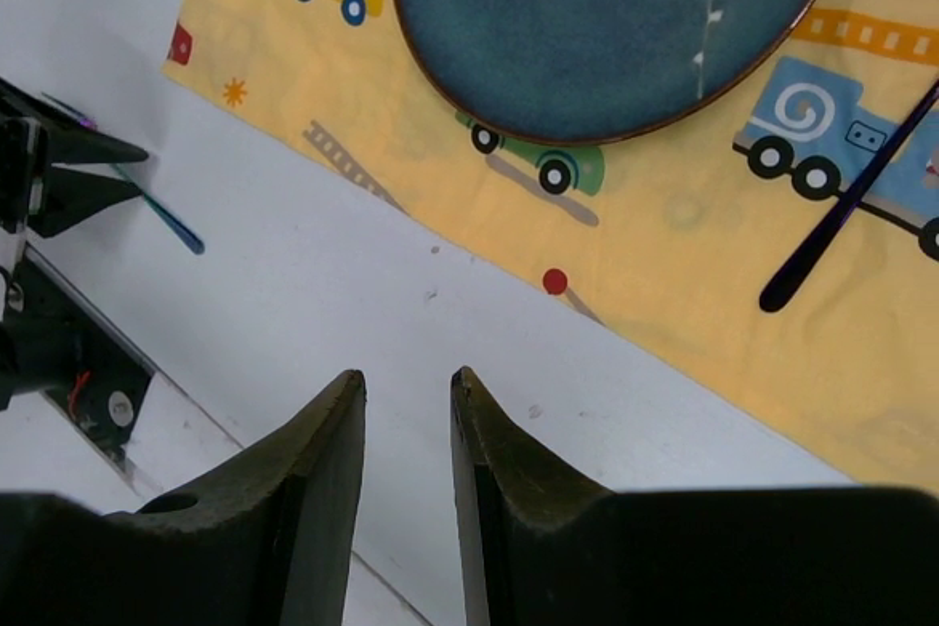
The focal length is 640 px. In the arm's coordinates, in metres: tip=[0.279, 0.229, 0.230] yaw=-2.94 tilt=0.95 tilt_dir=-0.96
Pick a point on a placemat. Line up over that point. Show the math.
Placemat: pixel (659, 231)
Spot straight below the gripper: (612, 320)
Gap right in the picture ≈ 0.024 m
Gap up in the picture ≈ 0.044 m
Picture right, in the arm's axes = (cos(yaw), sin(yaw)) = (cos(-2.94), sin(-2.94)) = (-0.980, -0.200)
Picture up, in the arm's axes = (-sin(yaw), cos(yaw)) = (0.200, -0.980)
Move = gap right × picture right + gap up × picture up = 0.024 × (-0.980, -0.200) + 0.044 × (0.200, -0.980) = (-0.015, -0.048) m
Target = tip + move = (0.279, 0.229) + (-0.015, -0.048) = (0.264, 0.181) m
Distance to move = √((-0.015)² + (-0.048)²) = 0.050 m
Already lined up (within 0.02 m)? 0.050 ≥ 0.02, so no
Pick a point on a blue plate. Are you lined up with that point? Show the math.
Blue plate: pixel (580, 26)
Spot straight below the gripper: (612, 320)
Gap right in the picture ≈ -0.010 m
Gap up in the picture ≈ 0.146 m
Picture right, in the arm's axes = (cos(yaw), sin(yaw)) = (cos(-2.94), sin(-2.94)) = (-0.980, -0.200)
Picture up, in the arm's axes = (-sin(yaw), cos(yaw)) = (0.200, -0.980)
Move = gap right × picture right + gap up × picture up = -0.010 × (-0.980, -0.200) + 0.146 × (0.200, -0.980) = (0.039, -0.141) m
Target = tip + move = (0.279, 0.229) + (0.039, -0.141) = (0.318, 0.088) m
Distance to move = √(0.039² + (-0.141)²) = 0.146 m
Lined up (within 0.02 m)? 0.146 ≥ 0.02, so no
